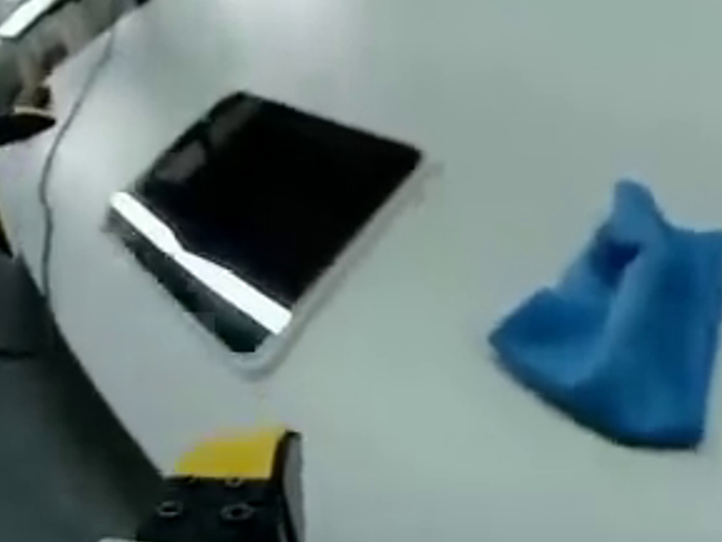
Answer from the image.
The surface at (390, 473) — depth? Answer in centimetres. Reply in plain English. The surface at (390, 473) is at a depth of 20.6cm.
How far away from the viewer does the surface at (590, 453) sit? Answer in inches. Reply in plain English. The surface at (590, 453) is at a depth of 7.1in.
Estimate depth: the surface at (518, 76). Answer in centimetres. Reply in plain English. Looking through the camera, the surface at (518, 76) is about 33.5cm away.
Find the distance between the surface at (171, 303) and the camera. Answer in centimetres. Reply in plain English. The camera is separated from the surface at (171, 303) by 31.0cm.
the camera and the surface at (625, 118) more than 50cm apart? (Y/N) N
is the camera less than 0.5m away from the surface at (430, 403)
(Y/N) Y
